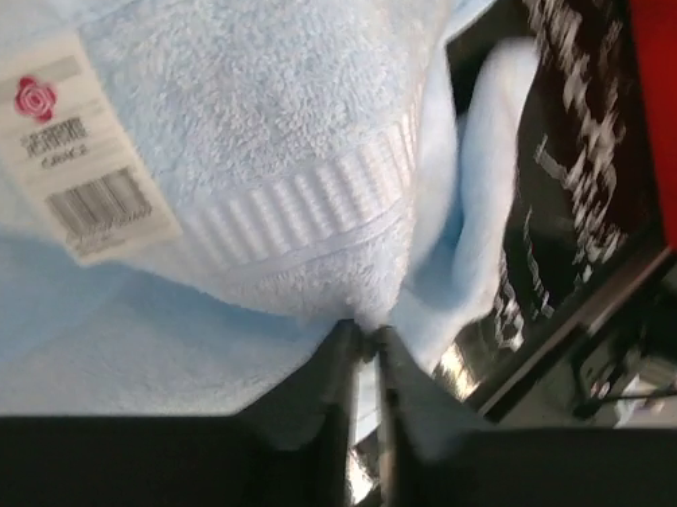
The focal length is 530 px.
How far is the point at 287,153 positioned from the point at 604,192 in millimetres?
332

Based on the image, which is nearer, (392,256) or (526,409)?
(392,256)

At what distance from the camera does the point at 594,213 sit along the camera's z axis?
0.39m

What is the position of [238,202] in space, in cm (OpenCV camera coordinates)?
(-2.6, -1.3, 14.1)

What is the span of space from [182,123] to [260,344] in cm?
9.5

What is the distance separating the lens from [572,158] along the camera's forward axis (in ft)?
1.19

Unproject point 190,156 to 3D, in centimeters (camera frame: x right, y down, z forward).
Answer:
(-3.8, -2.5, 13.9)

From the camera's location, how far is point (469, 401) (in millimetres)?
359

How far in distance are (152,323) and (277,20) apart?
0.404ft

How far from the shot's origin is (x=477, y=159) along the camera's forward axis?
0.28m

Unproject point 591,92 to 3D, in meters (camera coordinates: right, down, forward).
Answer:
(0.178, -0.114, 0.360)

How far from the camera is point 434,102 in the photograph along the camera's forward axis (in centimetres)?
25.7

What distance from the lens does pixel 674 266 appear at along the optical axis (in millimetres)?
448

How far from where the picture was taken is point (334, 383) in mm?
98

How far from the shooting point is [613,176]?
39.1 cm

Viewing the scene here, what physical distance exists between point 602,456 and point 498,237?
0.24 metres

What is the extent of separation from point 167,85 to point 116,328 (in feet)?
0.35

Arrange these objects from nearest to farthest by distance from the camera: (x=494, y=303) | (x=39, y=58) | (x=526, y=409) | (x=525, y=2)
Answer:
1. (x=39, y=58)
2. (x=525, y=2)
3. (x=494, y=303)
4. (x=526, y=409)

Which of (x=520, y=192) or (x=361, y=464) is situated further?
(x=520, y=192)

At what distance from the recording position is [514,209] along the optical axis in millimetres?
344

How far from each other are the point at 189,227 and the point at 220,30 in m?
0.05

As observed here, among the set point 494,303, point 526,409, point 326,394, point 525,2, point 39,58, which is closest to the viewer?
point 326,394

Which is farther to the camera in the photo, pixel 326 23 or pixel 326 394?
pixel 326 23
